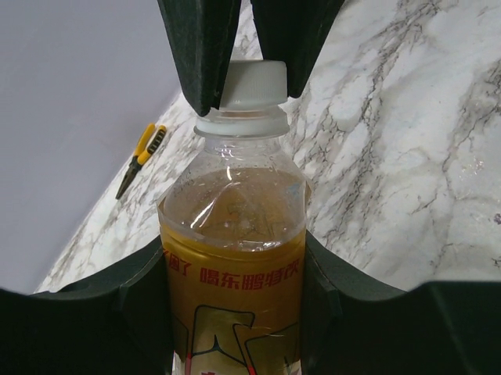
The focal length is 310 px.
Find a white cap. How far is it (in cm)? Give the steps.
Pixel: (254, 89)
Edges: (242, 60), (242, 136)
Apparent size = 136 − 60 = 76 px
True size ≈ 2.2 cm
Distance from the camera = focal length × true size / apparent size = 310 × 2.2 / 76 = 9.0 cm
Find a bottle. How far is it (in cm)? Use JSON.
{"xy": [232, 215], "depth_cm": 9.3}
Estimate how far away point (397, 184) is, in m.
0.296
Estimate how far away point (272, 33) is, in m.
0.103
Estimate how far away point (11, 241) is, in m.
0.574
